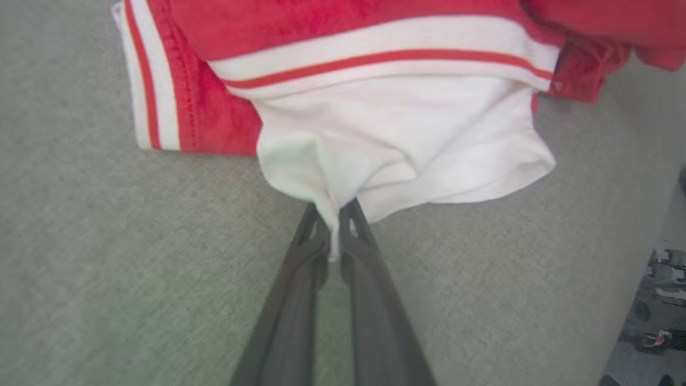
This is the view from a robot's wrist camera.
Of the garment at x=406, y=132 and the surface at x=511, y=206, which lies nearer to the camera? Closer: the garment at x=406, y=132
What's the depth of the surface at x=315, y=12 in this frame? 8.8 cm or so.
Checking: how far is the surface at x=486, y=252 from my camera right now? Roughly 13.9 cm.
